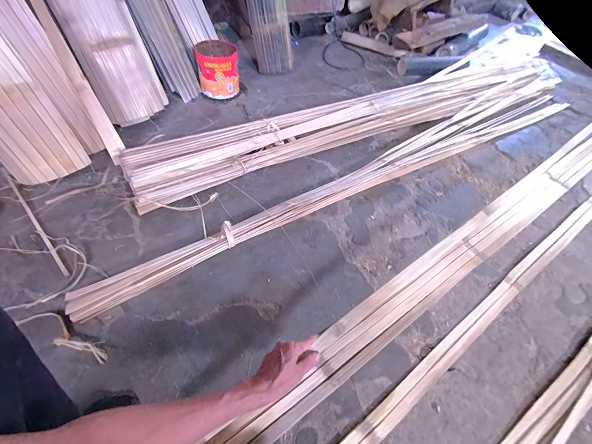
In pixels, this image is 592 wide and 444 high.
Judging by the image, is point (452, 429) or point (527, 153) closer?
point (452, 429)

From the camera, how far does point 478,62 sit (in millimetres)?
1363

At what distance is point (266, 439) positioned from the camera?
48.8 cm

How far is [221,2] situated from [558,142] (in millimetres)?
1708

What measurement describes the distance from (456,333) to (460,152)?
2.243ft

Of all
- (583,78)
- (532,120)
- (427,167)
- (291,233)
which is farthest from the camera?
(583,78)

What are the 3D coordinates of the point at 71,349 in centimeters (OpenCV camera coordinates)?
(-43.9, 24.9, 54.5)

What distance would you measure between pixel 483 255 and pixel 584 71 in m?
1.785

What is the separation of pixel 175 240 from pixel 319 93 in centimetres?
91.2

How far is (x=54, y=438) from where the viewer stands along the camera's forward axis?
10.98 inches

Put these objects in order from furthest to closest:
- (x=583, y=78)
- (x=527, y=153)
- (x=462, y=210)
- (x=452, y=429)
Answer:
(x=583, y=78)
(x=527, y=153)
(x=462, y=210)
(x=452, y=429)

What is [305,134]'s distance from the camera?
3.020 feet

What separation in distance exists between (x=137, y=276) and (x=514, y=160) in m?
1.274

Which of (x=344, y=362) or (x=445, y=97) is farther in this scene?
(x=445, y=97)

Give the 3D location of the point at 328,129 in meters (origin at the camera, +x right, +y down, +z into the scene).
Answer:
(0.111, -0.314, 0.950)

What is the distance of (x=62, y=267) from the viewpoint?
0.636 metres

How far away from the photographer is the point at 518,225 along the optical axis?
0.835 m

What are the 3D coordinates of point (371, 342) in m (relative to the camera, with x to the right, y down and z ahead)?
(0.162, 0.259, 0.600)

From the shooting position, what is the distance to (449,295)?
0.684 meters

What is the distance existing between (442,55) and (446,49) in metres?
0.040

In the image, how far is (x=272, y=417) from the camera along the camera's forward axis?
508 millimetres

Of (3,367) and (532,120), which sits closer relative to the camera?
(3,367)

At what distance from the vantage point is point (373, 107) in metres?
1.021
